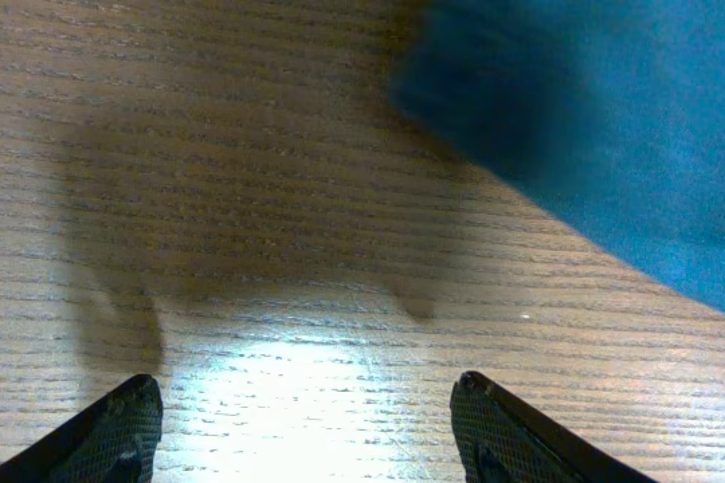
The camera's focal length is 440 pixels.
the shorts at pixel (602, 121) depth value: 0.107 m.
the shorts at pixel (602, 121) vert. offset from the tool axis, wrist cam: 0.052 m up.
the shorts at pixel (602, 121) lateral side relative to the gripper: Right.
